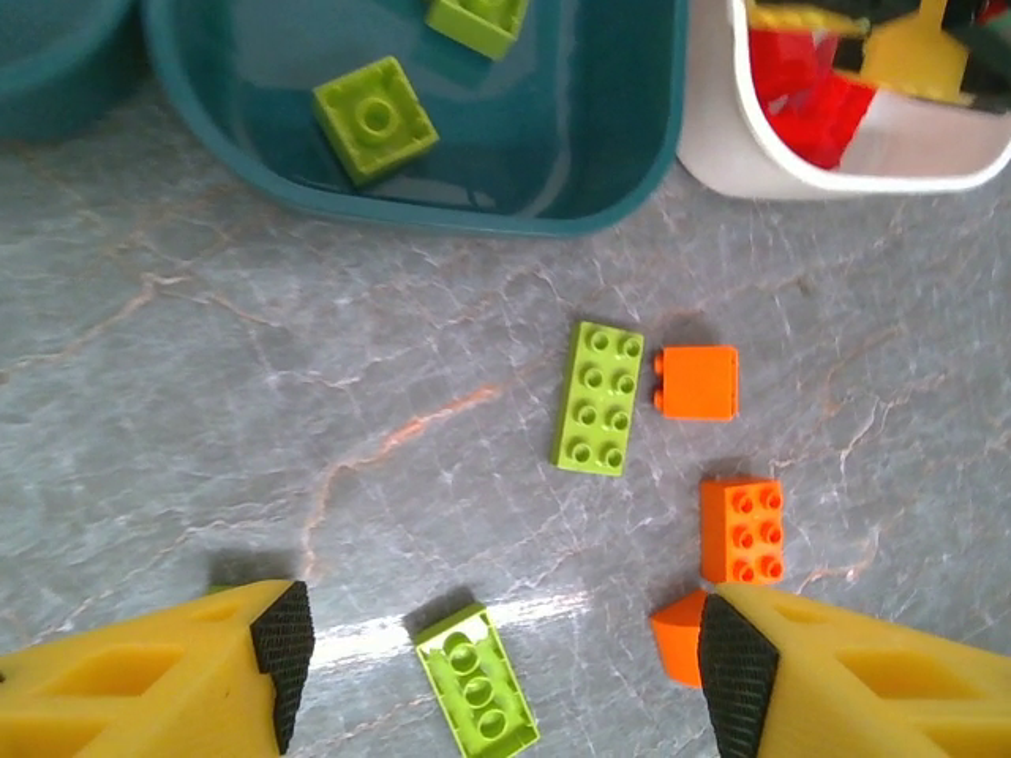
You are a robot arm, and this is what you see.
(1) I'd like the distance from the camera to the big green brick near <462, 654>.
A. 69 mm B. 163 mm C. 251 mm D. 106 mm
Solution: C. 251 mm
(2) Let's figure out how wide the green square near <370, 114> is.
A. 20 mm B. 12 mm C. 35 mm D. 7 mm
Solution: C. 35 mm
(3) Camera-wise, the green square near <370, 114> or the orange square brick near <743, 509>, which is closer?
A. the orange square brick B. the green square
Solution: B. the green square
